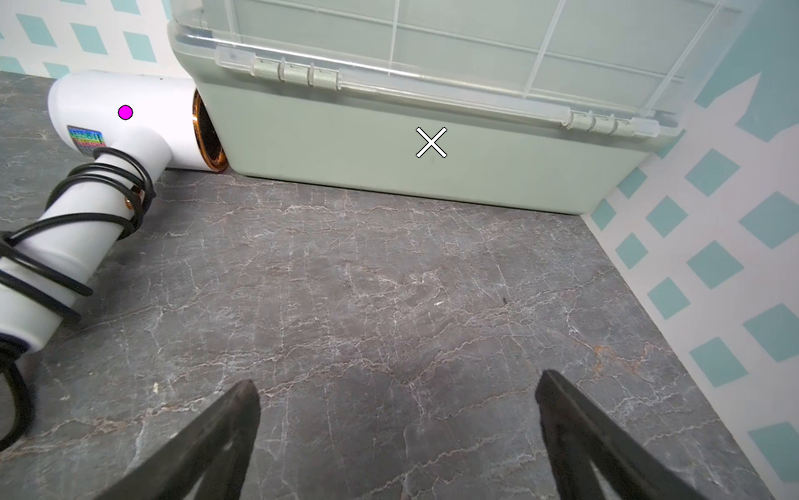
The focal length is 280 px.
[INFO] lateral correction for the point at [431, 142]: Right.
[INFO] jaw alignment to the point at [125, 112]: Left 22 cm / up 7 cm.
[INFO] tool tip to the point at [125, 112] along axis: 18 cm.
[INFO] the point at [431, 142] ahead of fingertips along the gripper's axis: 19 cm.
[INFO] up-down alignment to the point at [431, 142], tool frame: Up 5 cm.
